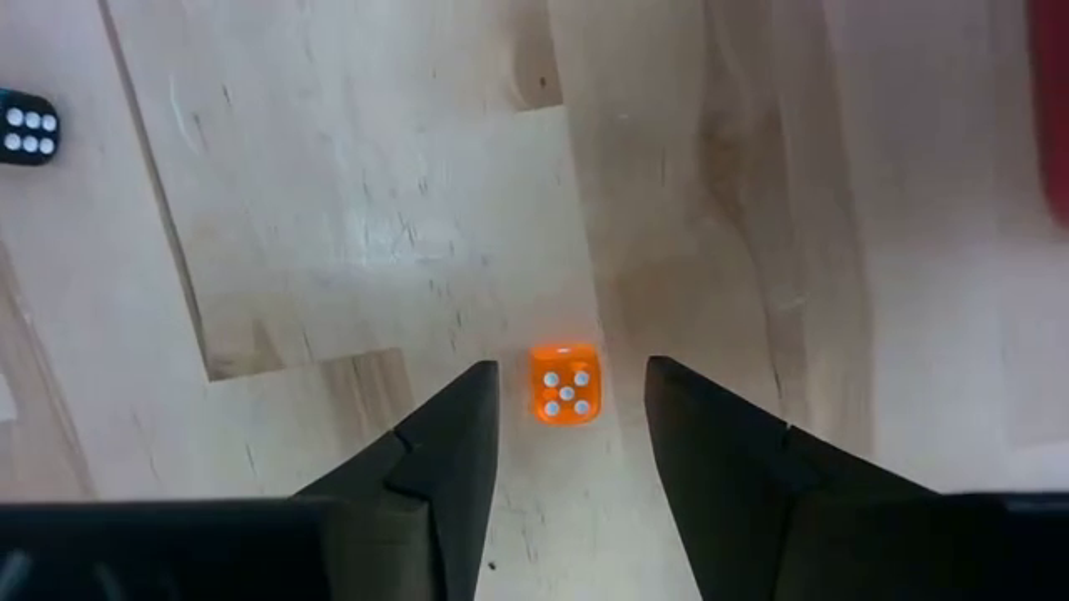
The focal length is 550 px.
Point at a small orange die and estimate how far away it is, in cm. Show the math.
Location: (565, 368)
Opposite edges: (565, 344), (565, 424)
Apparent size = 424 - 344 = 80 px
True size ≈ 1.7 cm
Distance = focal length · true size / apparent size = 550 · 1.7 / 80 = 11.7 cm
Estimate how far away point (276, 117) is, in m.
0.111
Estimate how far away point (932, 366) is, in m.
0.121
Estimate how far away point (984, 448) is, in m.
0.124
